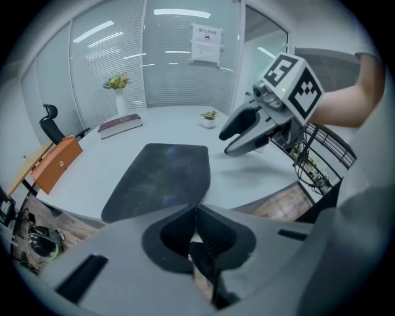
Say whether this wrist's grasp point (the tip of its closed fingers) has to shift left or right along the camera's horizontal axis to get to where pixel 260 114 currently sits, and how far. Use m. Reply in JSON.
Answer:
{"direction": "right", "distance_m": 0.099}

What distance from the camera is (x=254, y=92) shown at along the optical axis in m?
0.13

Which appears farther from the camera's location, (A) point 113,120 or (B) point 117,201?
(A) point 113,120

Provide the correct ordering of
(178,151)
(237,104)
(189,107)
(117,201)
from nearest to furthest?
(117,201)
(178,151)
(189,107)
(237,104)

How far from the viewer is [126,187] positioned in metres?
0.17

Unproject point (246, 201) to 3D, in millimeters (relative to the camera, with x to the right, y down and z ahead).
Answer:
(101, 87, 166)

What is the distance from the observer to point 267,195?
0.17 m

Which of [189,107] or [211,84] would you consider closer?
[189,107]

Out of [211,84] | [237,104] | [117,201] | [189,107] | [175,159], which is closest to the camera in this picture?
[117,201]

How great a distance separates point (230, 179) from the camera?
206 mm

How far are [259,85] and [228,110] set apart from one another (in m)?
1.26

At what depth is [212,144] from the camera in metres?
0.32

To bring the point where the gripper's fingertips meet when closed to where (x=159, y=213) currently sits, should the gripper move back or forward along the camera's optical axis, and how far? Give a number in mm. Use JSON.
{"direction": "back", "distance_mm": 32}

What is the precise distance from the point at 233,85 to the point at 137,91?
1176 mm

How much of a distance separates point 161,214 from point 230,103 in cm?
141.5

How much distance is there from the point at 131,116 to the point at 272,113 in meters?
0.60

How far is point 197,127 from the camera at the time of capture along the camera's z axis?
0.43m

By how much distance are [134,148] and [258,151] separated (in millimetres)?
435

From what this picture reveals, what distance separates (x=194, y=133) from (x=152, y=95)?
0.96 meters

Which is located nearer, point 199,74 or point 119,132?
point 119,132

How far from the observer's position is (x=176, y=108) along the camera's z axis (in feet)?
2.59

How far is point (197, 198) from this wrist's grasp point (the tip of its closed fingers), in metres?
0.06

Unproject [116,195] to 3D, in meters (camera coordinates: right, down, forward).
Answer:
(-0.164, 0.078, 0.148)

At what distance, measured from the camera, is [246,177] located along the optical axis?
214 mm

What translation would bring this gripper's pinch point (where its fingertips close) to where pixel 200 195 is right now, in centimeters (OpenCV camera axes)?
(0.0, 1.9, 6.1)

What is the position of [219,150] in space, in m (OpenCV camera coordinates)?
(0.073, -0.023, 0.294)

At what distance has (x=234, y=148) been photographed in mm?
155
